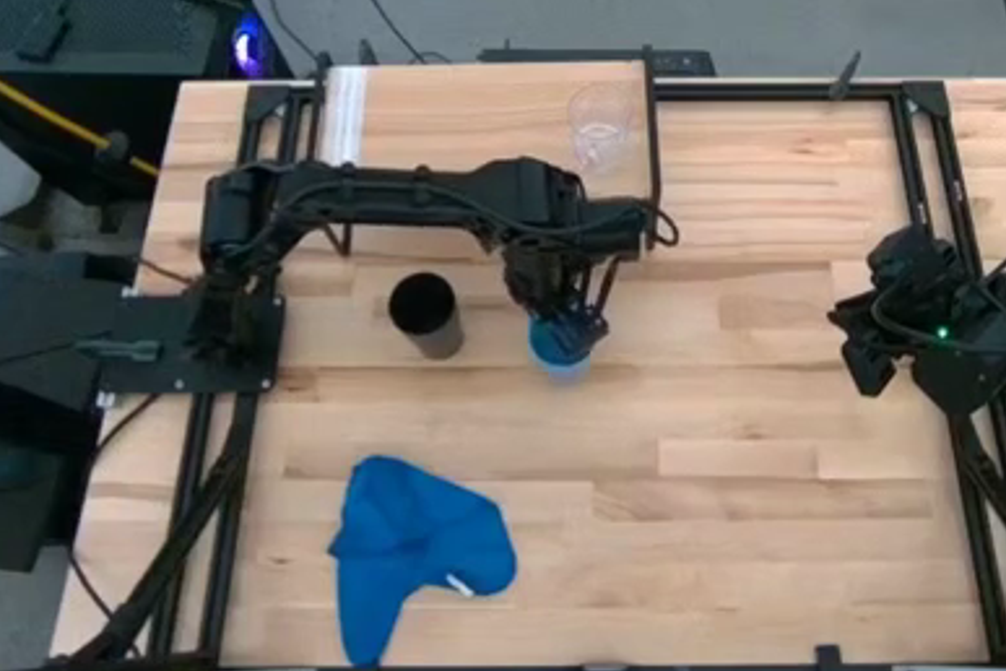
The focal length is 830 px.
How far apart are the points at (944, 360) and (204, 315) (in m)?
0.721
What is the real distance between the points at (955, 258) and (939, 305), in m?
0.107
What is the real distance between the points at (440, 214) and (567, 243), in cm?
11.7
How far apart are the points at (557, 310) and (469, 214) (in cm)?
20.9
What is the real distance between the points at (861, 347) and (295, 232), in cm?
49.1
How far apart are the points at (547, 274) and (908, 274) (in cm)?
33.5
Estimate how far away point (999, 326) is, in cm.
62.9
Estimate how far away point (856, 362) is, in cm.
71.0
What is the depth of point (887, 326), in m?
0.747
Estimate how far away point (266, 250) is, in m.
0.692
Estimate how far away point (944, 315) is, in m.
0.706
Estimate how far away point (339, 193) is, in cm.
68.0
